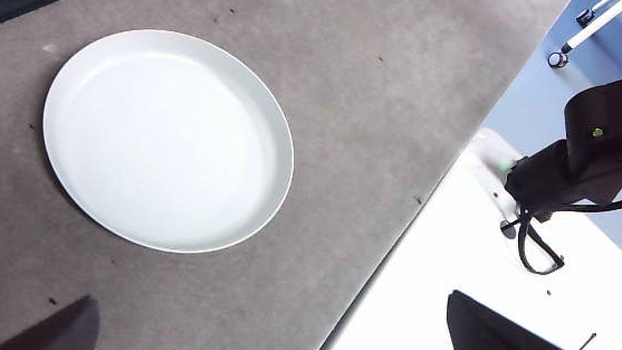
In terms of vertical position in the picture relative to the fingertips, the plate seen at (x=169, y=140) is further up.
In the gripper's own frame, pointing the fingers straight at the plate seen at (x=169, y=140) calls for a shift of 3.2 inches to the left and 1.3 inches down.
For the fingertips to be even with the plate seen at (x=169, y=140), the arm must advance 10.7 inches.
